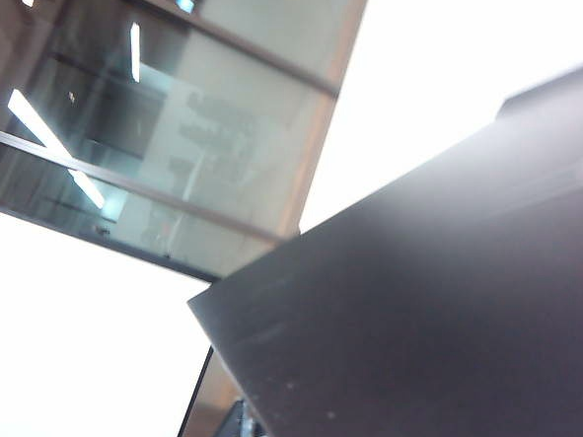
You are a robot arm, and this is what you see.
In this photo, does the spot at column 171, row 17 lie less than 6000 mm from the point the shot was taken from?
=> Yes.
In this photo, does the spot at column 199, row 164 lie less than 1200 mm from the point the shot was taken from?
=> No.
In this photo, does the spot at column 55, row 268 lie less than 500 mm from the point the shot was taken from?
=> No.
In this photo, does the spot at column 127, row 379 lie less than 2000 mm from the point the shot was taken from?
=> Yes.
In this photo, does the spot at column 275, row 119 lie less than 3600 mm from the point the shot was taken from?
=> Yes.
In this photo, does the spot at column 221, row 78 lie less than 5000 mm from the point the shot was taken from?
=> Yes.
